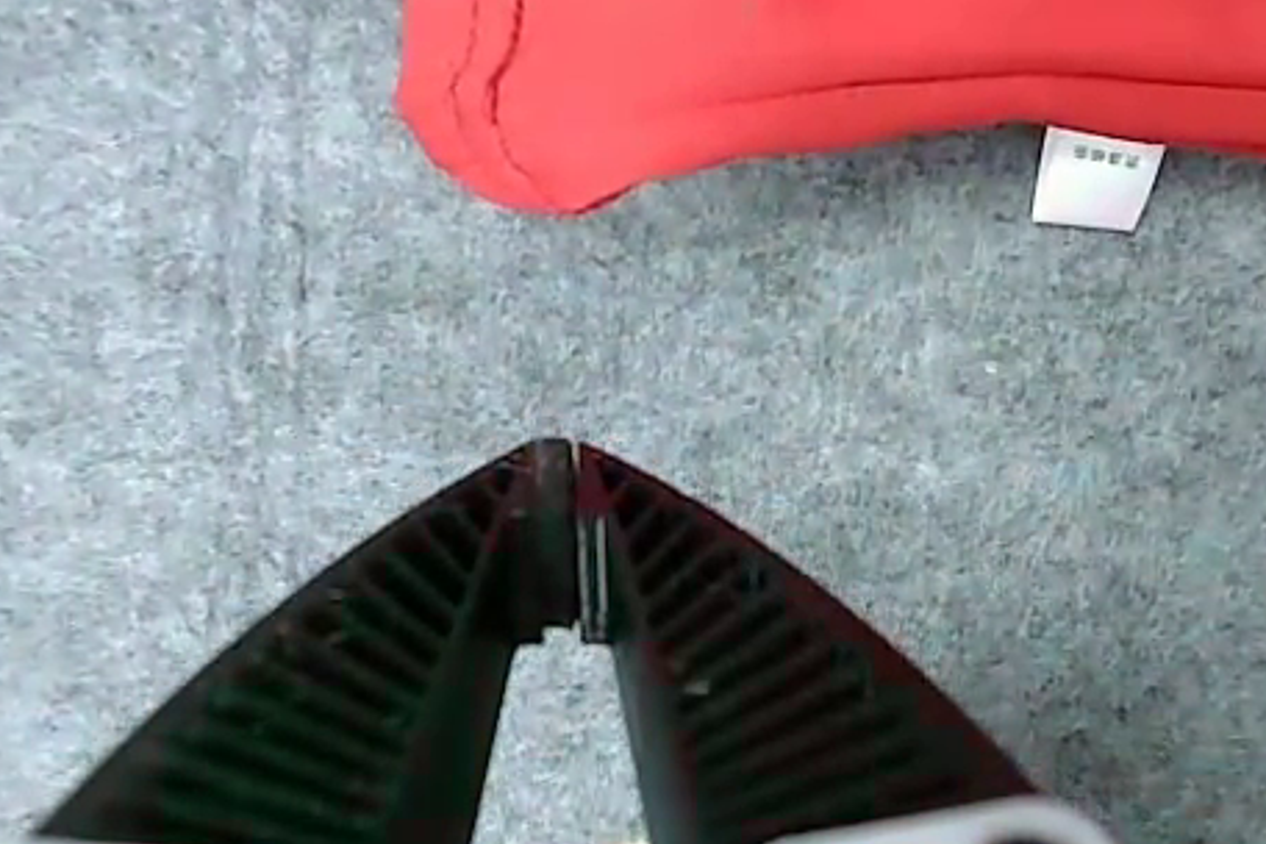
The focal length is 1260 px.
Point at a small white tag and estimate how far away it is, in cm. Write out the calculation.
Position in the image: (1098, 176)
Endpoints: (1036, 173), (1151, 193)
Size in pixels = √((1151 − 1036)² + (193 − 173)²) = 117 px
Real size ≈ 1.7 cm
Distance from the camera = focal length × real size / size in pixels = 1260 × 1.7 / 117 = 18.3 cm
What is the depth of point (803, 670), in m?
0.095
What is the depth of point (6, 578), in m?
0.203
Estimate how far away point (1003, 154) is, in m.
0.180
